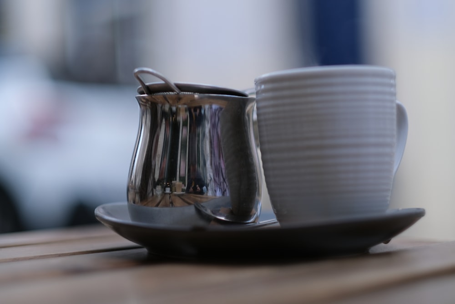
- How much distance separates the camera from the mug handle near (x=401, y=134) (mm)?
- From the lens, the mug handle near (x=401, y=134) is about 518 mm away.
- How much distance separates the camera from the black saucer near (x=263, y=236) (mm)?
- From the lens, the black saucer near (x=263, y=236) is about 399 mm away.
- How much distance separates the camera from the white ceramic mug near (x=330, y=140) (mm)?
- From the lens, the white ceramic mug near (x=330, y=140) is about 451 mm away.
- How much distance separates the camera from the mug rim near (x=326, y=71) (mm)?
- From the lens, the mug rim near (x=326, y=71) is about 451 mm away.
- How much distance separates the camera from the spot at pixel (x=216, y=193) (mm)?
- From the lens, the spot at pixel (x=216, y=193) is about 486 mm away.
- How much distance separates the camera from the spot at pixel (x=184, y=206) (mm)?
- From the lens, the spot at pixel (x=184, y=206) is about 477 mm away.
